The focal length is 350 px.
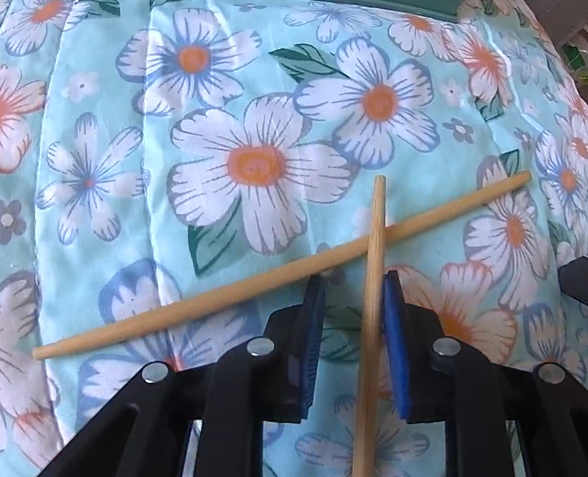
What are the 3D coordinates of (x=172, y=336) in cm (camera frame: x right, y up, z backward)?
(-4.1, -3.3, -10.8)

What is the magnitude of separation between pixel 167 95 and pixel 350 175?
0.086 metres

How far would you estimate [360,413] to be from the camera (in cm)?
10.9

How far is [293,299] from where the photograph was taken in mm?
120

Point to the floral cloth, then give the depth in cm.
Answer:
[251,160], 13.0 cm

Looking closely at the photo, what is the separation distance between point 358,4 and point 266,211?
14.4 cm

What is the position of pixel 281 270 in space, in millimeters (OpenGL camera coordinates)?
(-4, -11, -116)

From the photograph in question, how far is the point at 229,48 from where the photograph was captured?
0.143 metres

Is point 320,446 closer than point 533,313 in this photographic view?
Yes

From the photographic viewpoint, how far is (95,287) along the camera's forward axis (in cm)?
10.8

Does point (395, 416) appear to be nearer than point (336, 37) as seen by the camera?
Yes

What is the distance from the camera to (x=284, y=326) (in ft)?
0.305

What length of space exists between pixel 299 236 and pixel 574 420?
0.104 metres

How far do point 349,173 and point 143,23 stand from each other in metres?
0.131

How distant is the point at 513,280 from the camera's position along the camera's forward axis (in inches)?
5.42

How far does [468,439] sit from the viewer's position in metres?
0.049

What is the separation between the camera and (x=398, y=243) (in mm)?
133

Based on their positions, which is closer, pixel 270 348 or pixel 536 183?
pixel 270 348
